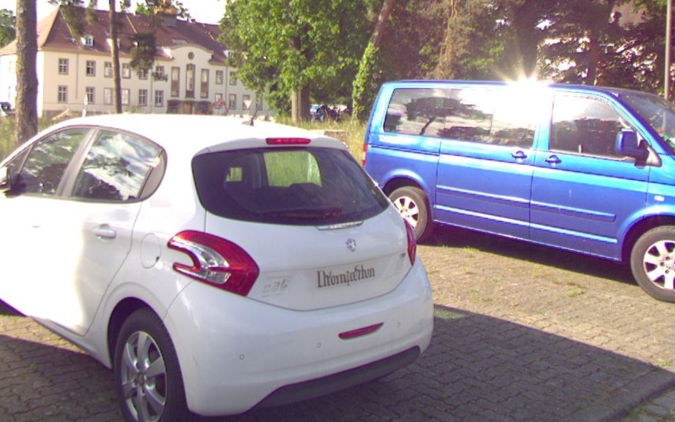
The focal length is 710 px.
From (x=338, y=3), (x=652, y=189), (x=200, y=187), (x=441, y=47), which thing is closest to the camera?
(x=200, y=187)

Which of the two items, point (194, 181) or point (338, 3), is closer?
point (194, 181)

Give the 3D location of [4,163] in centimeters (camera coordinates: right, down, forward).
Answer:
(-234, -31, 478)

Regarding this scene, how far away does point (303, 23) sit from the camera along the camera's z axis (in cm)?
3938

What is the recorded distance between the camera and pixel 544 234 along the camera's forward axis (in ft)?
25.2

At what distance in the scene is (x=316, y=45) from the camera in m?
39.0

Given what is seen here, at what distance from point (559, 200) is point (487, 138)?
41.8 inches

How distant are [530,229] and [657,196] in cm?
131

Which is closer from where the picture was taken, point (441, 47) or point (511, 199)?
point (511, 199)

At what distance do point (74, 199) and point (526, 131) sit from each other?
513 cm

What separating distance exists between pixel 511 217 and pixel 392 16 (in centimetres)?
3115

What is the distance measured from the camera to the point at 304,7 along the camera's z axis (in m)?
37.5

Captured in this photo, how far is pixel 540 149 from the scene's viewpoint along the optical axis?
767cm

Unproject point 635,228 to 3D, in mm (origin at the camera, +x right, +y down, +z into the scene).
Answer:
(2756, 130, 7082)

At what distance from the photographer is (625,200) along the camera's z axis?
7.10 metres

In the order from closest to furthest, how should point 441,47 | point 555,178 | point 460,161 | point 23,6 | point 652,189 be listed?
1. point 652,189
2. point 555,178
3. point 460,161
4. point 23,6
5. point 441,47

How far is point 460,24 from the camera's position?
114 ft

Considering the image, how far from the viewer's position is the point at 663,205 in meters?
6.85

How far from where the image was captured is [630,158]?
7.05 meters

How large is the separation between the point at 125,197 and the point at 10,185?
1378 millimetres

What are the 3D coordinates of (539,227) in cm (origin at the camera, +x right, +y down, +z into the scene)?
(206, 14, 770)

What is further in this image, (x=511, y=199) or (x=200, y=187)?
(x=511, y=199)

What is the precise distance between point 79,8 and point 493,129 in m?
46.2
